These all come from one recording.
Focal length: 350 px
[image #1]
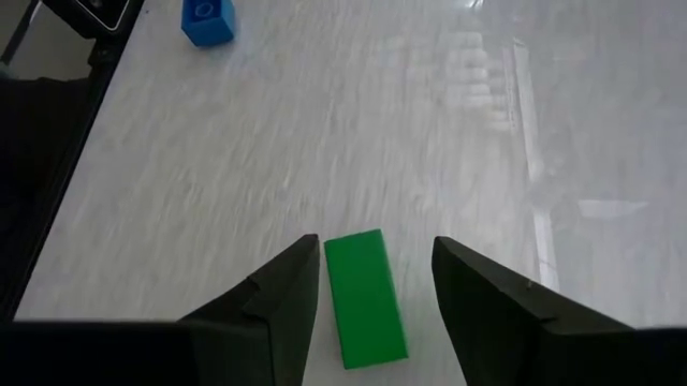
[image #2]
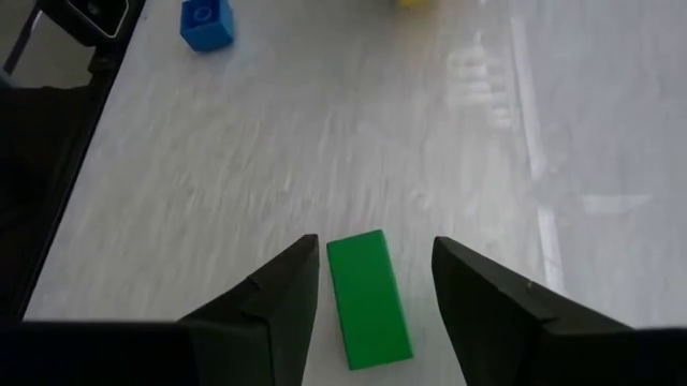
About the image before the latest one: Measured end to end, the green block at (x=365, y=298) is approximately 6 centimetres.
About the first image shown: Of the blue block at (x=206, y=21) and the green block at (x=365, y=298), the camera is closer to the green block.
